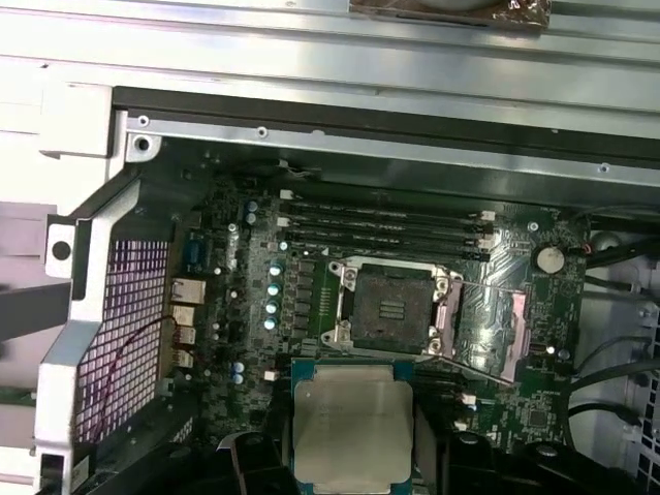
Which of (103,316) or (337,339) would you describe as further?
(337,339)

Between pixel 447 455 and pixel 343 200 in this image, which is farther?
pixel 343 200

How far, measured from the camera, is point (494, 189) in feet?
0.89

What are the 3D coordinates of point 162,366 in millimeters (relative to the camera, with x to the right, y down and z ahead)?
(-120, 86, 291)

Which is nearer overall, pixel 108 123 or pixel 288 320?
pixel 108 123

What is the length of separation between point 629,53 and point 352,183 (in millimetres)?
249

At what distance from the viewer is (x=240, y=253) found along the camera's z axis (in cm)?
32.1

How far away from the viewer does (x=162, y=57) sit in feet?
1.12

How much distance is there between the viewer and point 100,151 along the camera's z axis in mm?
169

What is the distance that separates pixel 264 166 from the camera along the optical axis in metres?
0.28

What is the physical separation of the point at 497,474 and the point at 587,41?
364 millimetres

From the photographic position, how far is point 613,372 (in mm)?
262

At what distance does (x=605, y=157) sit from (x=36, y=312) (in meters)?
0.34

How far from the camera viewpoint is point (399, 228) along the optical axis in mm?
314

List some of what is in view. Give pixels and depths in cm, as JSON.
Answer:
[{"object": "socket", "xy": [397, 307], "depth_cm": 31.5}, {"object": "motherboard", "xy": [230, 309], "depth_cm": 32.1}, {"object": "cpu", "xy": [353, 432], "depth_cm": 14.8}]

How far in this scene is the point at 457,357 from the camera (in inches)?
12.43

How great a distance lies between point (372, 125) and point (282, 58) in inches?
8.32

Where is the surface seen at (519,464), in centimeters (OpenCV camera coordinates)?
(5.0, 5.7, 10.6)
